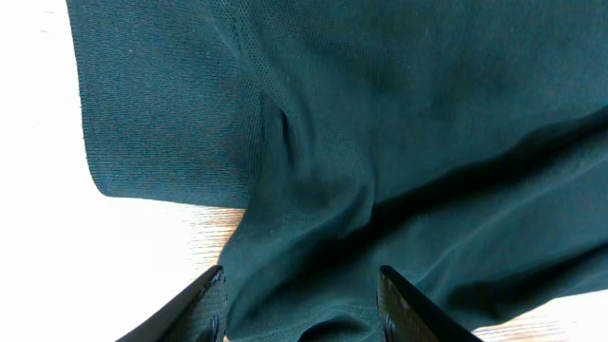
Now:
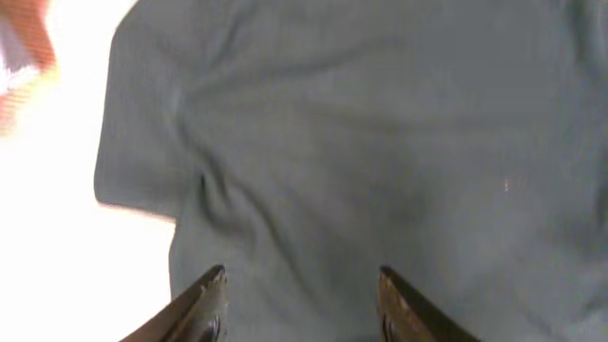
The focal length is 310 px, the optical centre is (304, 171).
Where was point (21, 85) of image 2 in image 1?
out of view
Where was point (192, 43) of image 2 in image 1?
out of view
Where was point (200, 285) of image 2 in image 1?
on the gripper
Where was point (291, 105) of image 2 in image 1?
out of view
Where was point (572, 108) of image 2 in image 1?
out of view
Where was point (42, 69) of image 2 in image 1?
out of view
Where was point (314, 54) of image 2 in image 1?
out of view
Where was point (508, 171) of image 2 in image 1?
out of view
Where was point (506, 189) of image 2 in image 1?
out of view
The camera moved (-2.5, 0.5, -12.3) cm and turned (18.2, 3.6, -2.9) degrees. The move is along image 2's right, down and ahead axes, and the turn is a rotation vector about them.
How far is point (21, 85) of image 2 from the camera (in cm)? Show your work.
In image 1: out of view, so can't triangulate
Depth ≈ 19.1 cm
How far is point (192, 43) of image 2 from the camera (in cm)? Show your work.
In image 1: out of view, so can't triangulate
Depth ≈ 21.2 cm
